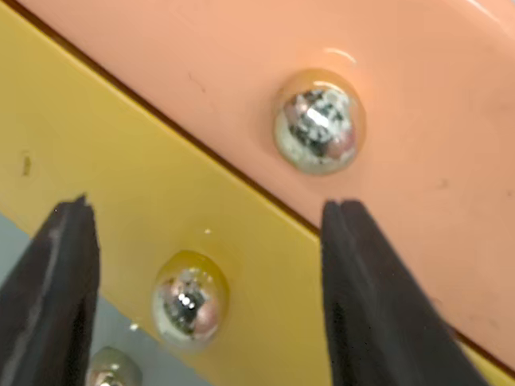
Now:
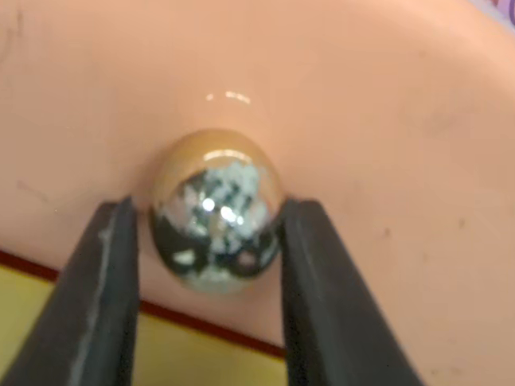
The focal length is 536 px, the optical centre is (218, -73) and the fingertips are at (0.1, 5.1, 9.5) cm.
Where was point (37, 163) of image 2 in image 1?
[203, 63]
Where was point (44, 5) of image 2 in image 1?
out of view
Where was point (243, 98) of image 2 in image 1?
[349, 57]
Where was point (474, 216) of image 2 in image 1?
out of view
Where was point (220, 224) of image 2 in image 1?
[316, 124]
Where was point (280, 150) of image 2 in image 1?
[370, 96]
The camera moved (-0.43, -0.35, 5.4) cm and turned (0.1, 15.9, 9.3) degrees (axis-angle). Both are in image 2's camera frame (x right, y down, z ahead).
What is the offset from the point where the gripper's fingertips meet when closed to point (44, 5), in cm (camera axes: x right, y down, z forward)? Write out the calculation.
In image 1: out of view, so can't triangulate
Depth by eye ≈ 8.3 cm
Right of the camera = (x - centre x) · depth / focal length = (44 - 218) · 8.3 / 536 = -2.7 cm
Down from the camera = (y - centre y) · depth / focal length = (5 - (-73)) · 8.3 / 536 = 1.2 cm
Offset = (right, down, depth) - fingertips = (-2.7, 1.2, 8.3) - (0.1, 5.1, 9.5) = (-2.8, -3.9, -1.2) cm
Would closing now pinch that exact spot? no
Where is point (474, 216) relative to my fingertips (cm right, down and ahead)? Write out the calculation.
In image 1: out of view, so can't triangulate
Depth by eye ≈ 9.4 cm
Right of the camera ≈ 4.5 cm
Down from the camera ≈ 4.7 cm
Offset = (right, down, depth) - fingertips = (4.5, 4.7, 9.4) - (0.1, 5.1, 9.5) = (4.4, -0.4, -0.1) cm
Would closing now pinch that exact spot? maybe
